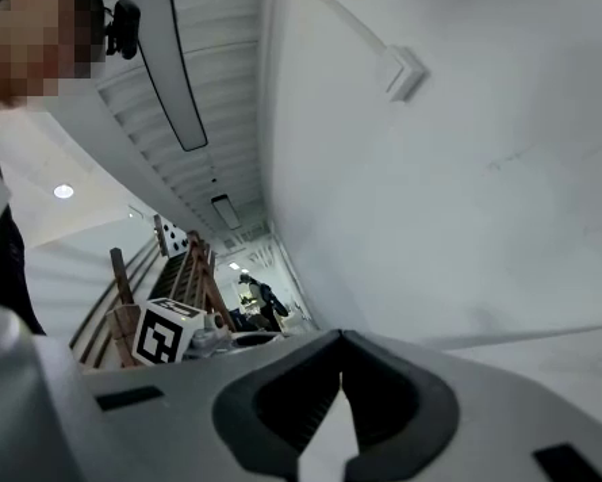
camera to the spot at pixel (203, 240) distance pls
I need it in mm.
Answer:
3555 millimetres from the camera.
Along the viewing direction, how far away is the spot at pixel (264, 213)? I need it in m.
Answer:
Around 3.860 metres.
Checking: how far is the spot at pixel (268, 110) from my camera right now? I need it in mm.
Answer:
Depth: 1320 millimetres.
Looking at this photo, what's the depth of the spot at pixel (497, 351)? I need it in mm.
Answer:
The camera is 307 millimetres from the spot at pixel (497, 351).
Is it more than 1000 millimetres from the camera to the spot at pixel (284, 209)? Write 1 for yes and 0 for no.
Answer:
1
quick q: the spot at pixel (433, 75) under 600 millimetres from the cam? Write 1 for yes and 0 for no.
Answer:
1
